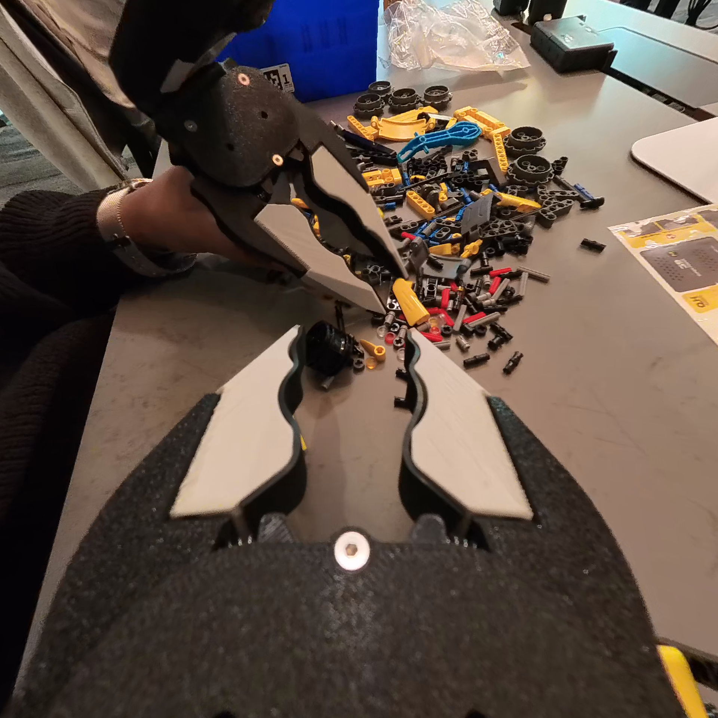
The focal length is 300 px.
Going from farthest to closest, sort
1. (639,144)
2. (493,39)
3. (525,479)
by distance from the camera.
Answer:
1. (493,39)
2. (639,144)
3. (525,479)

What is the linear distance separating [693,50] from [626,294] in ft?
1.50

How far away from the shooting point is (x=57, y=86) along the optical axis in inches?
27.51

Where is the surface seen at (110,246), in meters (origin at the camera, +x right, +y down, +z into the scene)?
(-0.195, -0.088, 0.236)

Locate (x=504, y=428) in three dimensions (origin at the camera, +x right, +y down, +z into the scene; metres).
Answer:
(0.039, 0.019, 0.081)

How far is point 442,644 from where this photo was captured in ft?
0.14

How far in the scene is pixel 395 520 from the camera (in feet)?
0.50

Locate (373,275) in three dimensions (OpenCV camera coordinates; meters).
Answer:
(0.012, -0.065, 0.236)

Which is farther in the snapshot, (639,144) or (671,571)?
(639,144)

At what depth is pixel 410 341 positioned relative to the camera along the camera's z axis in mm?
126

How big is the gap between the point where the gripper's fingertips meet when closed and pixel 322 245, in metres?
0.07

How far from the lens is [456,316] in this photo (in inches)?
8.35

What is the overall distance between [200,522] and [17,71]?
3.765 feet

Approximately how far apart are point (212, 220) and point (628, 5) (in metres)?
2.84

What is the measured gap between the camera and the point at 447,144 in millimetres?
322

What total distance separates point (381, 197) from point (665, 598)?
12.45 inches

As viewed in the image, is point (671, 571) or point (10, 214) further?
point (10, 214)

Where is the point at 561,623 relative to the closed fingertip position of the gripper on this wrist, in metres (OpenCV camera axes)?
(0.029, 0.053, -0.109)

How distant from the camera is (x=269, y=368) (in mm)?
104

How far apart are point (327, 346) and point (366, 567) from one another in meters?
0.13

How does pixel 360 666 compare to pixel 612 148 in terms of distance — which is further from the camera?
pixel 612 148

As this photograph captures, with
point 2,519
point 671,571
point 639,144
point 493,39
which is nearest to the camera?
point 671,571

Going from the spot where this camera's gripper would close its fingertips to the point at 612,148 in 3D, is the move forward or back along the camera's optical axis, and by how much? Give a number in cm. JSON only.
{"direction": "forward", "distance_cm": 14.3}

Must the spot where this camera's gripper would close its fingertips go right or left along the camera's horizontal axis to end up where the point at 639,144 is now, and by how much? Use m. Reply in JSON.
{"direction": "right", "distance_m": 0.268}

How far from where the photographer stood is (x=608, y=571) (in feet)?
0.17

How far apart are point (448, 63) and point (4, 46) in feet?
3.09

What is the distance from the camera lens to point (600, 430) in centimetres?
16.3
